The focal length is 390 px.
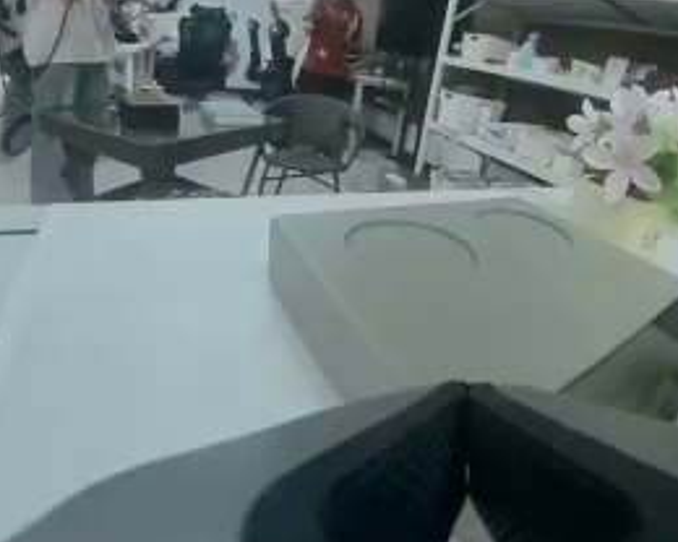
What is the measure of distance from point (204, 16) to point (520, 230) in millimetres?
4272

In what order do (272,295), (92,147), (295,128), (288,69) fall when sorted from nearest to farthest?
(272,295)
(92,147)
(295,128)
(288,69)

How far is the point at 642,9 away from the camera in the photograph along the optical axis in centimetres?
108.6

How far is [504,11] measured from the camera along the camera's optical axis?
6.766ft

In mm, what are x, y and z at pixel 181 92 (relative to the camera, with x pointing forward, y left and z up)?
(3703, 1634, 1685)

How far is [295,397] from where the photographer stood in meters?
0.200

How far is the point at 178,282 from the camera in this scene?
0.271m

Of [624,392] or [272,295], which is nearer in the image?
[624,392]

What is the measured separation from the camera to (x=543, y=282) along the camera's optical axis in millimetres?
208

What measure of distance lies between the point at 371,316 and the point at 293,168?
1840 mm

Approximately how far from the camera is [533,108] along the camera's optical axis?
2168 millimetres

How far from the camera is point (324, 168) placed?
1.984 metres

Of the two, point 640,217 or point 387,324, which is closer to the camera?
point 387,324

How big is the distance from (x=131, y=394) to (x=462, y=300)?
16.5 centimetres

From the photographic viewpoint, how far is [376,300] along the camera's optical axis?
184mm

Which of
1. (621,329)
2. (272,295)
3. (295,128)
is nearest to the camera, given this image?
(621,329)

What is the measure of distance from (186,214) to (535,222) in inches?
12.00

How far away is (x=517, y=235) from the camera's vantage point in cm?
26.6

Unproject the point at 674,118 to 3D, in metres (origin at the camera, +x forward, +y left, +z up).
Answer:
(0.232, -0.275, 0.122)

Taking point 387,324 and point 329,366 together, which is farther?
point 329,366

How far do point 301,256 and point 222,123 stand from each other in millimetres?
1162

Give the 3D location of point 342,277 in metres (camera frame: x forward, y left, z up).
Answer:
(0.198, -0.002, -0.003)

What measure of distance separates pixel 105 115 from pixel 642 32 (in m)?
2.457
